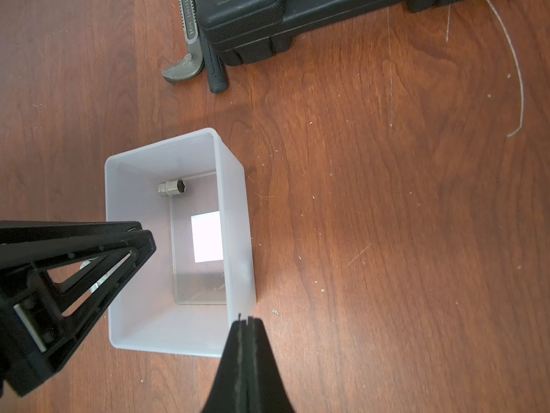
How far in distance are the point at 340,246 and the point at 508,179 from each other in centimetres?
12.7

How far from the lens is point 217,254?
0.228 meters

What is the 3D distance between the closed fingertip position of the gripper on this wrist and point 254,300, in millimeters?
116

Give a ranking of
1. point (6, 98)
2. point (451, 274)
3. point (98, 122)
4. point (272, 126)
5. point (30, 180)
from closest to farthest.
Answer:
point (451, 274) → point (272, 126) → point (98, 122) → point (30, 180) → point (6, 98)

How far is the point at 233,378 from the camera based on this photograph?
6.4cm

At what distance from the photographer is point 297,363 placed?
20.8cm

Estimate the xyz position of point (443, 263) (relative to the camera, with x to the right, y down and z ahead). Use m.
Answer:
(0.127, 0.041, 0.194)

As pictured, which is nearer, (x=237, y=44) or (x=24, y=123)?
(x=237, y=44)

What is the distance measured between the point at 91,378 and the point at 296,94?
0.389 metres

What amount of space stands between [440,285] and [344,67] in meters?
0.185

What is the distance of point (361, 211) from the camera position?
20.7 centimetres

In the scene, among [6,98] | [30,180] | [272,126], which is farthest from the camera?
[6,98]

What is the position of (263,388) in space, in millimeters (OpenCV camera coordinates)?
(-3, 44, 62)

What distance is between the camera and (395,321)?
19.7 centimetres

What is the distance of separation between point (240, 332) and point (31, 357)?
11.7cm

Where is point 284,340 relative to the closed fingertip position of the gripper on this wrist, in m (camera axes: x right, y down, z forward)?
(0.018, 0.062, 0.116)

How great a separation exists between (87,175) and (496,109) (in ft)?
1.415

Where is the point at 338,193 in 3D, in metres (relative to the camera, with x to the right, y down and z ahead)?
(0.054, -0.011, 0.212)

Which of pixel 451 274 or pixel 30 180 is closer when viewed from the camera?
pixel 451 274

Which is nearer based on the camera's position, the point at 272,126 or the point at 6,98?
the point at 272,126

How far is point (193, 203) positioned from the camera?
0.239 metres

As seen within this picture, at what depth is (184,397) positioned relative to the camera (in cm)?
22.8

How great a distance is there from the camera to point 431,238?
0.646ft

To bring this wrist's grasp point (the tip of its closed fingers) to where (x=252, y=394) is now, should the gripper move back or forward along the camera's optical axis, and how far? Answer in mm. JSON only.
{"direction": "back", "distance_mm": 34}

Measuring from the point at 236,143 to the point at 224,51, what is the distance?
7.8 cm

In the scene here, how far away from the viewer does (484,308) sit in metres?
0.188

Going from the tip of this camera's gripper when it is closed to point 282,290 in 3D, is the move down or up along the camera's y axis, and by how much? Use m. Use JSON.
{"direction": "down", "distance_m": 0.022}
